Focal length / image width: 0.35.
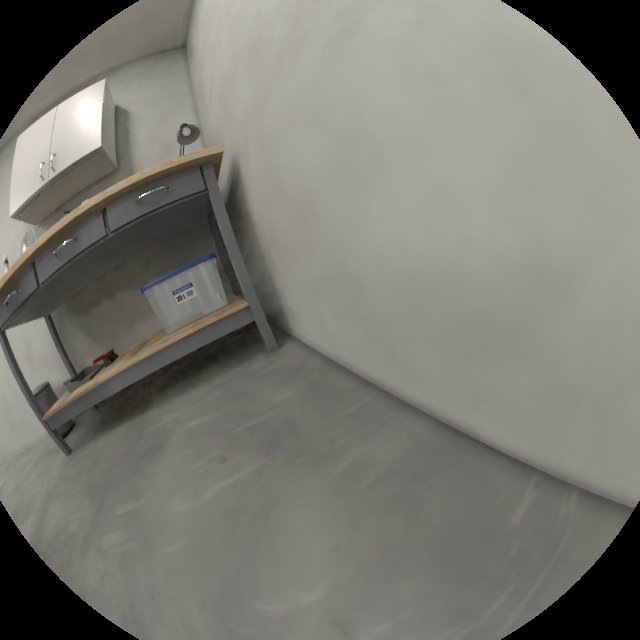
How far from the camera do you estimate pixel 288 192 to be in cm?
49.2

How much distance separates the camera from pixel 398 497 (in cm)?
26.2

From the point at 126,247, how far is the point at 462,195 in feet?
4.07

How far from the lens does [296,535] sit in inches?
9.41

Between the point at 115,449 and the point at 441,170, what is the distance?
47.98 inches

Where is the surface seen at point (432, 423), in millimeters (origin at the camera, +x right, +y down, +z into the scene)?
(229, 210, 376)

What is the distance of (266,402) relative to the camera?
621mm

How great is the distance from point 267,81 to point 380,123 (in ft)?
1.30

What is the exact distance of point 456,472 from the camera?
0.848 ft

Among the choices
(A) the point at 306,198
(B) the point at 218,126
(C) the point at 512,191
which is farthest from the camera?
(B) the point at 218,126

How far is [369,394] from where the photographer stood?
1.728 feet

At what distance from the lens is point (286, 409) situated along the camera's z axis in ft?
1.86

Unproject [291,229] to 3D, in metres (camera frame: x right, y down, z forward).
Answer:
(-0.078, -0.249, 0.571)

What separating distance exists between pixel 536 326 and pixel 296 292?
678 mm

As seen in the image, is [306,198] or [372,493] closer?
[372,493]

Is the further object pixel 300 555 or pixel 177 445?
pixel 177 445

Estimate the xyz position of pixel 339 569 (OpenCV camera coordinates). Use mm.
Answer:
(28, 358, 169)

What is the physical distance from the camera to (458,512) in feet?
0.63

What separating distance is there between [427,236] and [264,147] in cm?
52.8

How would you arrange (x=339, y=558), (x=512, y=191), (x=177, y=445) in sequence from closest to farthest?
(x=512, y=191), (x=339, y=558), (x=177, y=445)

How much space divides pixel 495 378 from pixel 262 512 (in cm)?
45.0

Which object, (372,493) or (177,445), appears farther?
(177,445)

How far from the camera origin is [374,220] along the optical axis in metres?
0.32
